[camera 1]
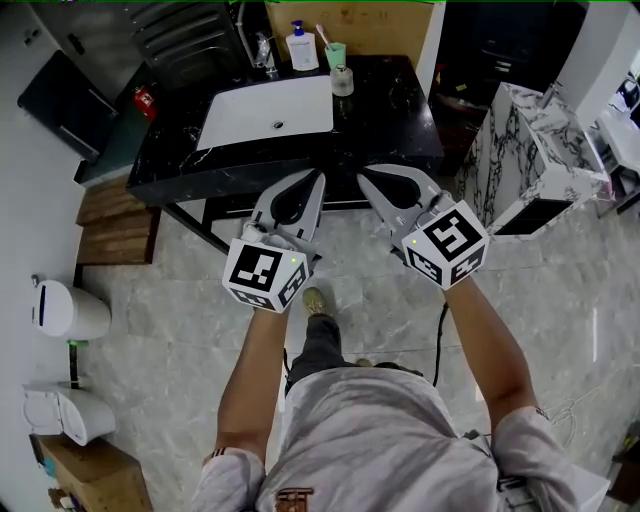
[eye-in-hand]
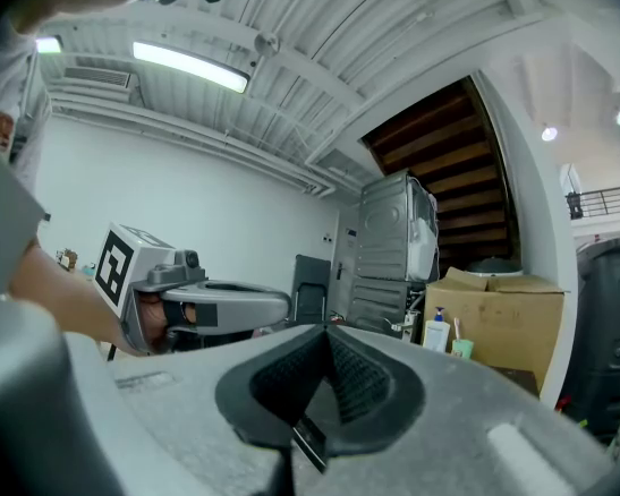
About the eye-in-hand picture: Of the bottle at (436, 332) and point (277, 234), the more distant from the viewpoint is point (277, 234).
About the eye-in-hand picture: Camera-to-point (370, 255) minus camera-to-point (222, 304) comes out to 1.15 meters.
